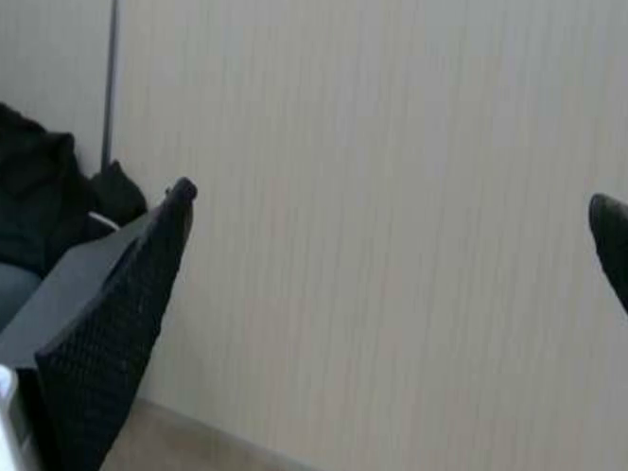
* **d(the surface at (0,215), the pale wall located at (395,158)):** 735 millimetres
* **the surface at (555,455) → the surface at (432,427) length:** 225 millimetres
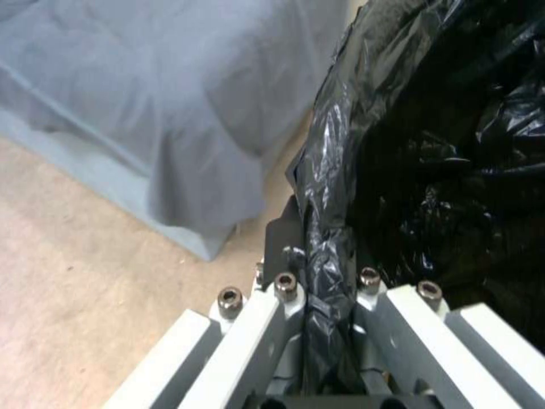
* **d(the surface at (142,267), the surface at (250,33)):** 407 millimetres
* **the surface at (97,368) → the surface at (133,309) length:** 88 millimetres
